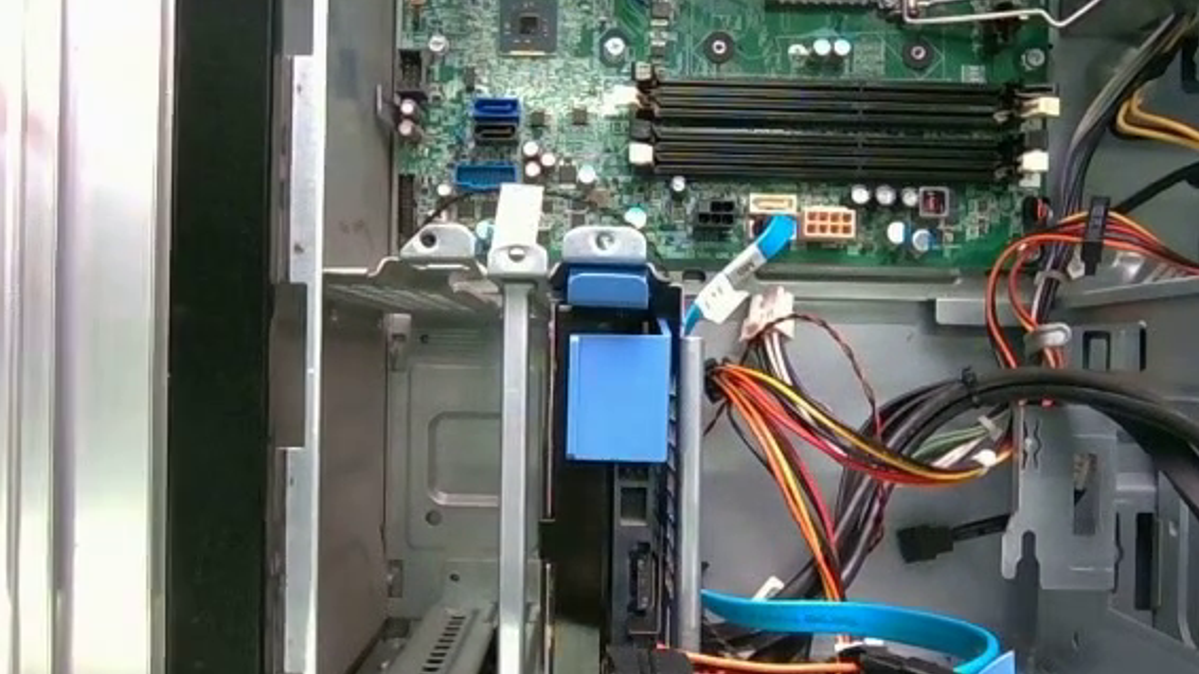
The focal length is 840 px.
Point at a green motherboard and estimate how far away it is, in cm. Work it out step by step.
Position in the image: (613, 49)
Endpoints: (401, 57), (1047, 57)
Apparent size = 1047 - 401 = 646 px
True size ≈ 23.9 cm
Depth = focal length × true size / apparent size = 840 × 23.9 / 646 = 31.1 cm
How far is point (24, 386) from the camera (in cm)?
32.8
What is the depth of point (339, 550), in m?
0.250
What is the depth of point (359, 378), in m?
0.280
